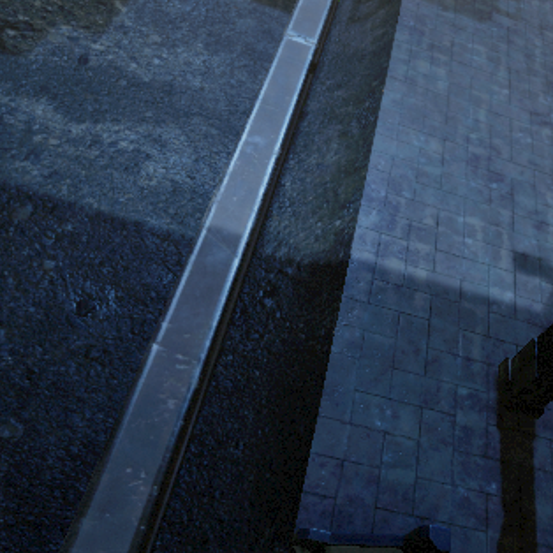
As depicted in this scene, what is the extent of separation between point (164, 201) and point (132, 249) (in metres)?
1.01

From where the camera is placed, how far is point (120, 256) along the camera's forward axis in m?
8.36

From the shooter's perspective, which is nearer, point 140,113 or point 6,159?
point 6,159

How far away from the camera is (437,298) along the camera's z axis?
734 centimetres

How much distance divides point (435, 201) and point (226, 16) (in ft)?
21.4

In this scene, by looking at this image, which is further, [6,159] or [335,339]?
[6,159]

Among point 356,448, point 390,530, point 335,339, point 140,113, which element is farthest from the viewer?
point 140,113

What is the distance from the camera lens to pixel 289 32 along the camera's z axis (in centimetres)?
1094

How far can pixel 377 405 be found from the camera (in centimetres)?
632

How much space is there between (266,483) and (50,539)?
224 cm

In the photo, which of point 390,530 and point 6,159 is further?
point 6,159

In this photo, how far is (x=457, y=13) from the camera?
468 inches

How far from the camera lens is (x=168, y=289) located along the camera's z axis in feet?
26.7

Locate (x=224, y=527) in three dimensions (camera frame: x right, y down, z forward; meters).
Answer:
(-0.51, 2.71, 6.14)

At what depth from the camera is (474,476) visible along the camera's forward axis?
19.6 feet

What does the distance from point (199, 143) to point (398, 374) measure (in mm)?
5437

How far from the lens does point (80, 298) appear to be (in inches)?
311

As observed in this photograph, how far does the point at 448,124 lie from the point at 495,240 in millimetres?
2578

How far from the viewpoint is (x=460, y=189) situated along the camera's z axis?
8.67 m

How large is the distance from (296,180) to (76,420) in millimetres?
4957

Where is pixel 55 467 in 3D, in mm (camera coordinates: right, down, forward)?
(-2349, 2112, 6620)

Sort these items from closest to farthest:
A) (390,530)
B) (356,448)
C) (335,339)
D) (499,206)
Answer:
(390,530)
(356,448)
(335,339)
(499,206)

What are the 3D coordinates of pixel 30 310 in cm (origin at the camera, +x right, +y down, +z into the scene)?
(-298, 45, 770)
